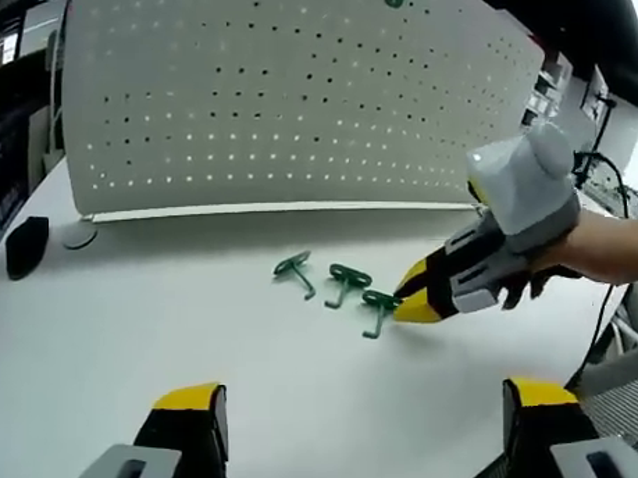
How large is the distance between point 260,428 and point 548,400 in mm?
171

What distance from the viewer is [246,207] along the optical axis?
0.378 meters

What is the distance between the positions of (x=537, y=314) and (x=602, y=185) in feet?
11.606

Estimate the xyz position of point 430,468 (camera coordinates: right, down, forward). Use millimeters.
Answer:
(71, 162, 149)

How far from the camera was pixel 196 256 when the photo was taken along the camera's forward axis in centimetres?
29.5

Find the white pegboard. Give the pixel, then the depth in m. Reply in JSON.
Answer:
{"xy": [263, 86], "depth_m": 0.292}

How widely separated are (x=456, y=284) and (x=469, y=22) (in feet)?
1.212

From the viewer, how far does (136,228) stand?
31.2cm

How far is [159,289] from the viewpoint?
0.248 metres

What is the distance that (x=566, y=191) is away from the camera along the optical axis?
139 mm

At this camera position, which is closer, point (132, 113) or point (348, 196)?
point (132, 113)

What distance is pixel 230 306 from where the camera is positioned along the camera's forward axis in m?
0.250

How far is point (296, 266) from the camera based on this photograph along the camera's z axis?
11.98 inches

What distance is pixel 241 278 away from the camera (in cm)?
28.1

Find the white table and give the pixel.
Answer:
(110, 336)

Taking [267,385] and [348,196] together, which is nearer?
[267,385]

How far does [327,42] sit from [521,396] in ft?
1.153

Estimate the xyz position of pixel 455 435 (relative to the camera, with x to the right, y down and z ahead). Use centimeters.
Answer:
(9.9, 15.2, 17.1)

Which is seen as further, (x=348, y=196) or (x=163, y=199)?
(x=348, y=196)
